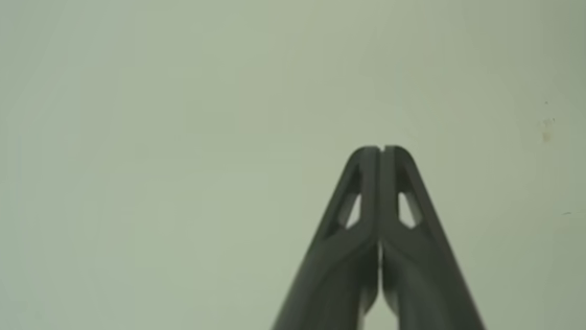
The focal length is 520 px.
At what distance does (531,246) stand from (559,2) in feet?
1.127

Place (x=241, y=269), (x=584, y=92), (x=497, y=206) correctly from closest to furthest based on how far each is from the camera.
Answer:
1. (x=584, y=92)
2. (x=497, y=206)
3. (x=241, y=269)

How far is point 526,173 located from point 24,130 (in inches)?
23.60

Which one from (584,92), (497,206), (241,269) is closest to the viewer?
(584,92)

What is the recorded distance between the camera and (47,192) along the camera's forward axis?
2.236 ft

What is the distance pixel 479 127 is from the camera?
0.611 metres

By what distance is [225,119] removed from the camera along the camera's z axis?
0.631m

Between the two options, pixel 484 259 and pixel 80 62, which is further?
pixel 484 259

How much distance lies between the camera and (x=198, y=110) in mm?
628

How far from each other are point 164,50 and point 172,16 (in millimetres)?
39

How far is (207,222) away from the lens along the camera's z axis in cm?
69.7

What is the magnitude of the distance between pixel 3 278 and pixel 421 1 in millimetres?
622

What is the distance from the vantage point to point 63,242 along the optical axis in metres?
0.715

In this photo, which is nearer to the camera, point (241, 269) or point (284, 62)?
point (284, 62)

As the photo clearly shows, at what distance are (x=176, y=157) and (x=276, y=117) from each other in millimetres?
128

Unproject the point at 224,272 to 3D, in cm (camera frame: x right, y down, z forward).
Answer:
(-8.4, 14.3, 73.4)

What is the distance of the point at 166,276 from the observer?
2.420ft

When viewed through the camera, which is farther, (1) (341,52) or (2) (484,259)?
(2) (484,259)

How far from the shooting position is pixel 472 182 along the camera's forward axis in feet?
2.122

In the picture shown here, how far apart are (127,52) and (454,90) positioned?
365mm

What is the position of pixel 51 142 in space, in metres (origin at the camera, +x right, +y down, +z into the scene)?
(-0.262, -0.026, 0.650)

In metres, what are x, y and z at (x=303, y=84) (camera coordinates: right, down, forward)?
(0.017, -0.094, 0.604)

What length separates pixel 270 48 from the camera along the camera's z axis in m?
0.587
